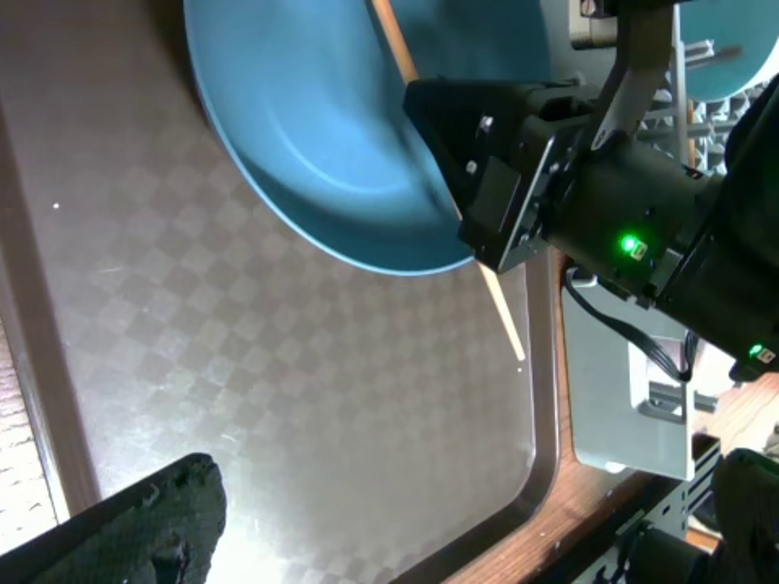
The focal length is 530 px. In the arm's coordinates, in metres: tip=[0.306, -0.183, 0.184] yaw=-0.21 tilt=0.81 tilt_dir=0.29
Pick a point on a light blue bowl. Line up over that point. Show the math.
Light blue bowl: at (301, 83)
Going straight down, the gripper lands at: (175, 334)
Offset right in the picture: about 0.059 m
Offset up in the picture: about 0.120 m
Picture right, in the arm's axes = (cos(yaw), sin(yaw)) = (cos(-0.21), sin(-0.21)) = (0.978, -0.208)
Picture up, in the arm's axes = (-sin(yaw), cos(yaw)) = (0.208, 0.978)
Move = offset right * picture right + offset up * picture up = 0.059 * (0.978, -0.208) + 0.120 * (0.208, 0.978) = (0.083, 0.105) m
New position = tip + move = (0.306, -0.183) + (0.083, 0.105) = (0.389, -0.078) m
Distance to move = sqrt(0.083^2 + 0.105^2) = 0.134 m
Lined up before the move (within 0.02 m)? 0.134 >= 0.02, so no
